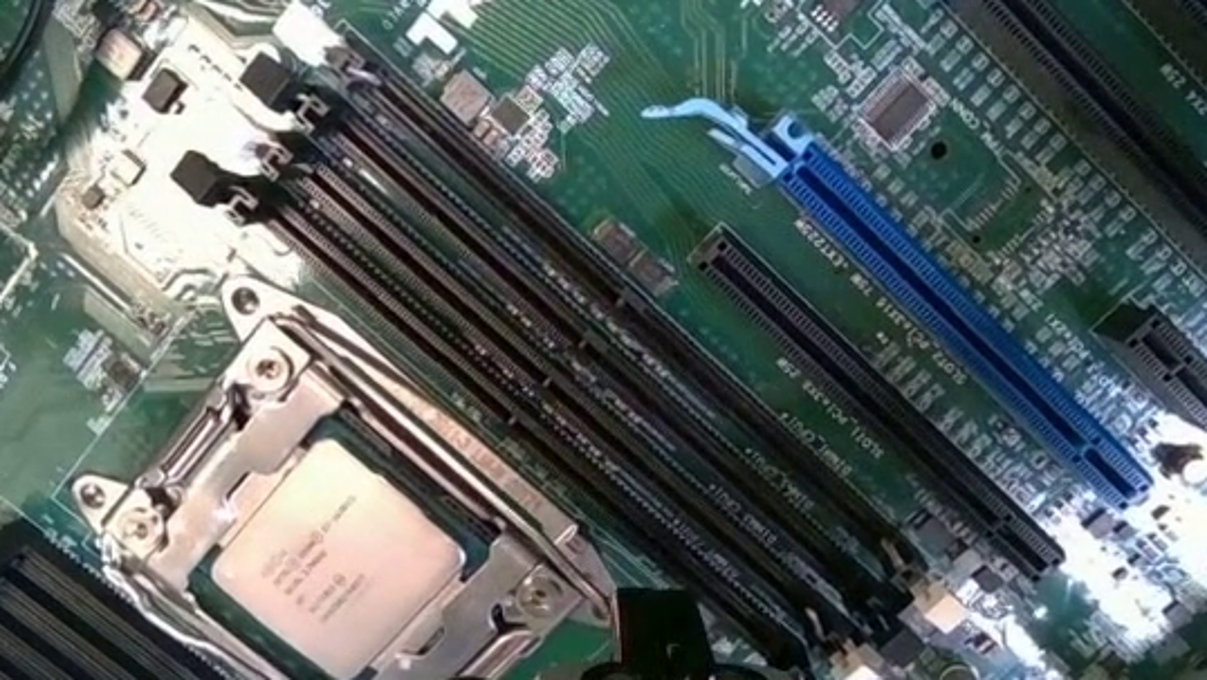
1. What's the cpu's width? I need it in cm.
approximately 3.7cm
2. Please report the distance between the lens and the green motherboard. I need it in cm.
approximately 15.3cm
